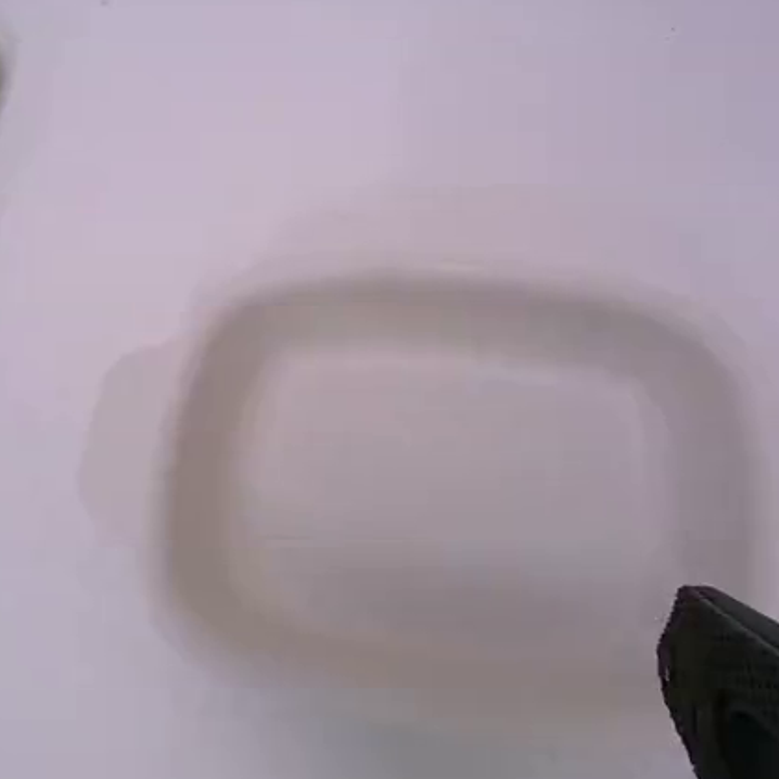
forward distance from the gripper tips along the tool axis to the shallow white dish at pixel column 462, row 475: 0.150 metres.
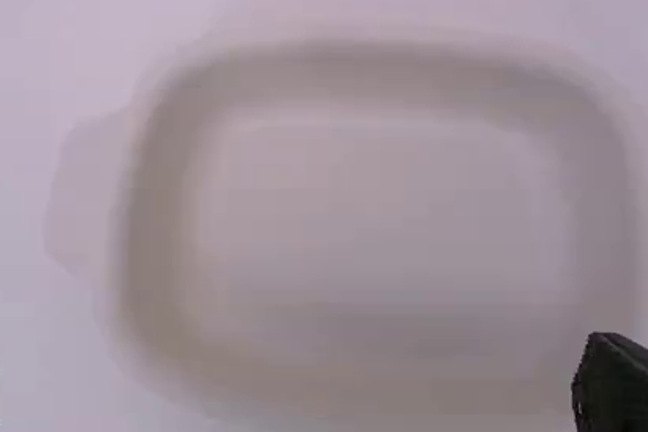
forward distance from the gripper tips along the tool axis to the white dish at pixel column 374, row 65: 0.171 metres.
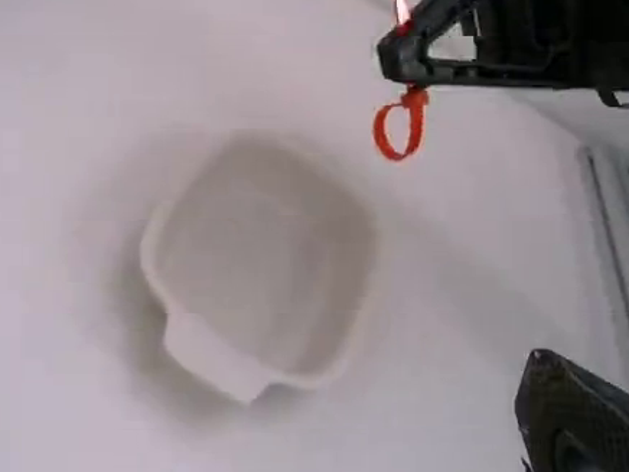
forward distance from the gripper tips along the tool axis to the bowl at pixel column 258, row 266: 0.257 metres.
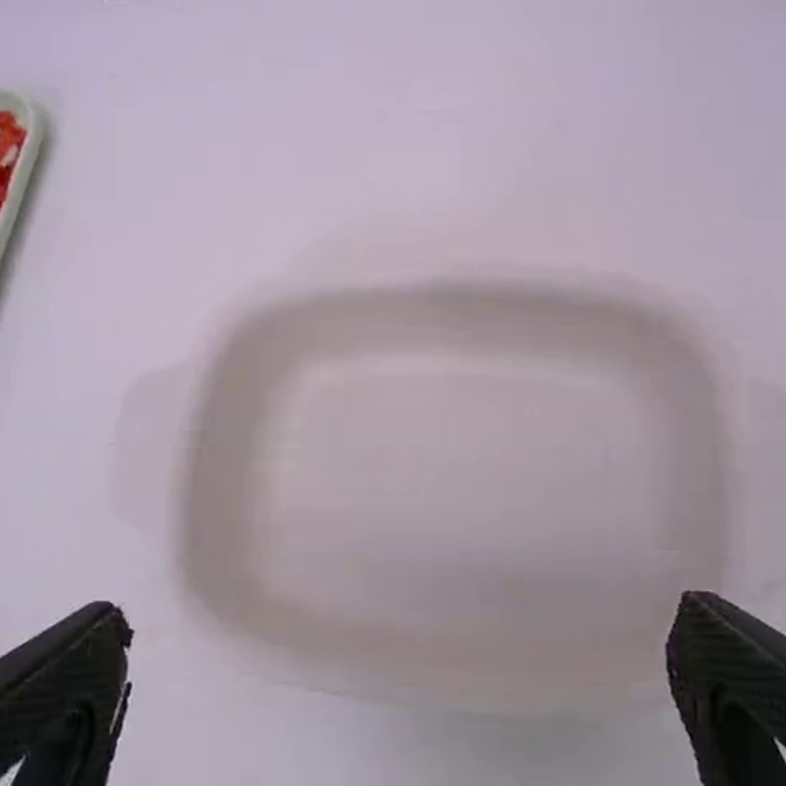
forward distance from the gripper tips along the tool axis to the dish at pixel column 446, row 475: 0.141 metres.
